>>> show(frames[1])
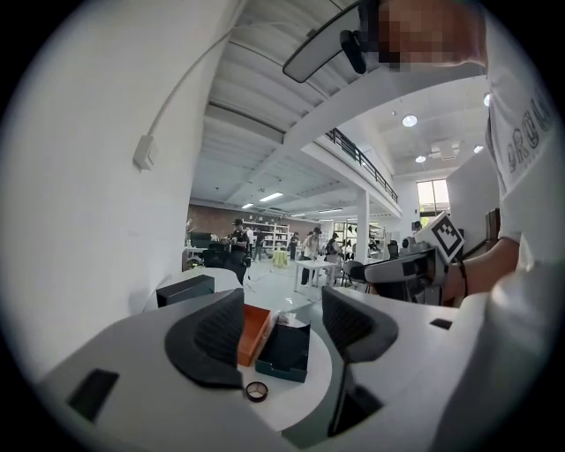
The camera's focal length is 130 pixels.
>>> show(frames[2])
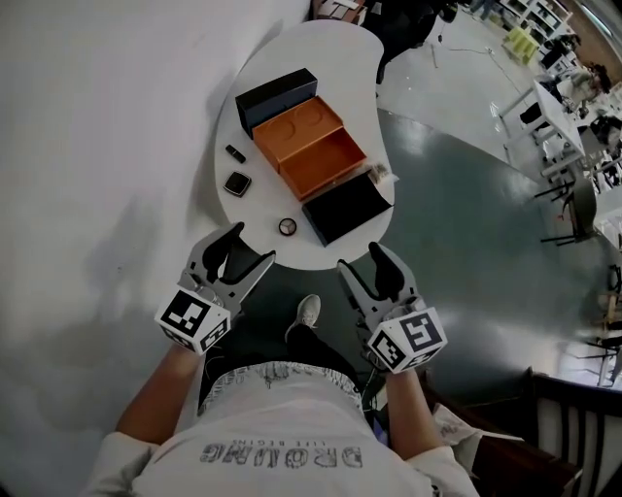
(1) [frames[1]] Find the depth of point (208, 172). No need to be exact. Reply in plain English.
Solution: Maybe 3.0 m.
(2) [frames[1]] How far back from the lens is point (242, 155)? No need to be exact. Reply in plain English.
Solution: Looks like 2.4 m.
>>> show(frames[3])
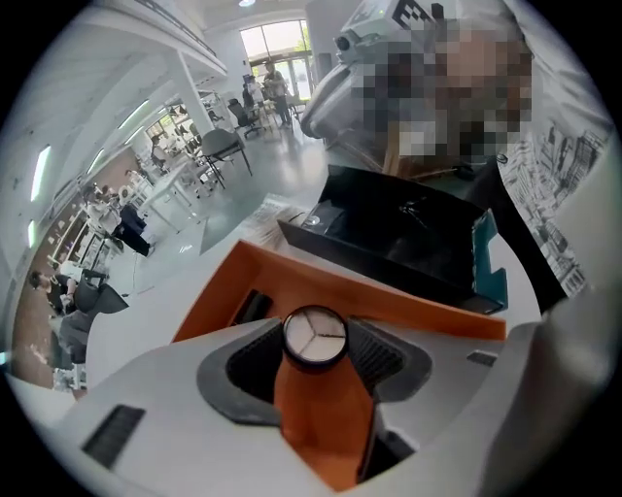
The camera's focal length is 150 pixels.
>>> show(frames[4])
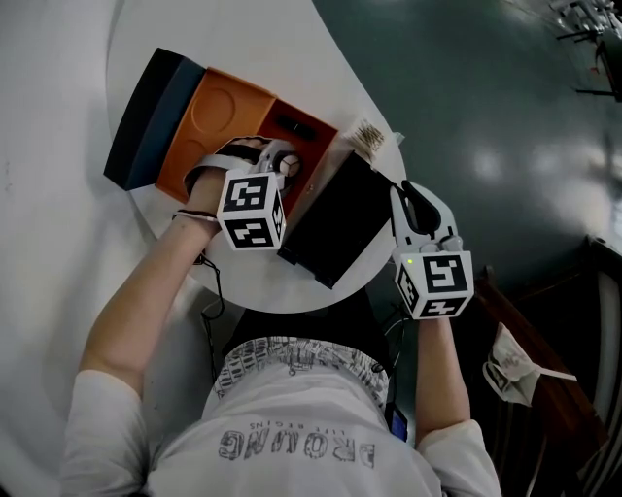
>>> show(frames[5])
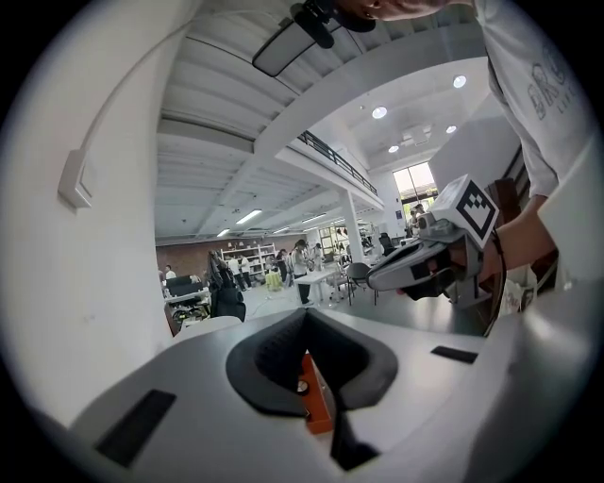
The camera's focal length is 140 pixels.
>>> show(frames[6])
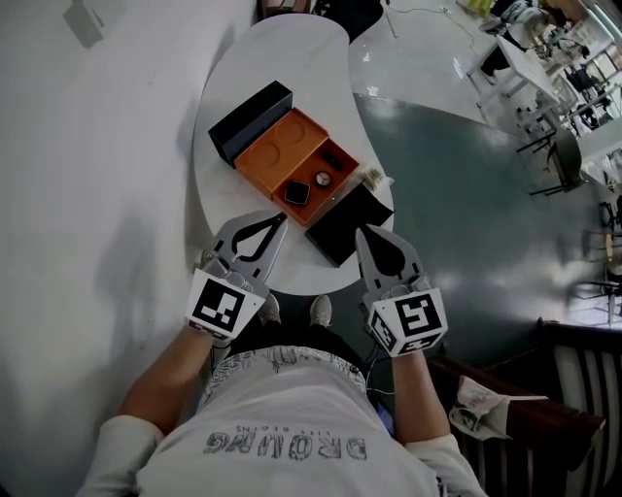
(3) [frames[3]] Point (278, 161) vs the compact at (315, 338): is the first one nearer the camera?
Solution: no
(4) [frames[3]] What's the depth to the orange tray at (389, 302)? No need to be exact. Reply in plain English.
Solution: Close to 0.1 m.
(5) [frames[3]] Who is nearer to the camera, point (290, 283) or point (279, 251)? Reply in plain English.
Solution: Point (290, 283), by the look of it.
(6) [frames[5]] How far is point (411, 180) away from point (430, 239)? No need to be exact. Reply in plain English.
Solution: Close to 7.9 m.
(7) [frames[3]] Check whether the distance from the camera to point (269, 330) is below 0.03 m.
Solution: no
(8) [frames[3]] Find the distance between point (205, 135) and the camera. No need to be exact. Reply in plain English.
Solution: 1.2 m, roughly.
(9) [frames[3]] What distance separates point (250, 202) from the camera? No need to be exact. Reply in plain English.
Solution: It's 1.8 m away.
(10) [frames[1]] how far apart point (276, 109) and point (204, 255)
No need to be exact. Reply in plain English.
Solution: ~2.5 m
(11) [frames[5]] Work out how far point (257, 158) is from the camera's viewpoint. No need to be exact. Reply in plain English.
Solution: Depth: 1.6 m.
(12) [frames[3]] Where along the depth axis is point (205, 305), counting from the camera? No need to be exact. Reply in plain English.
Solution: 0.1 m from the camera.
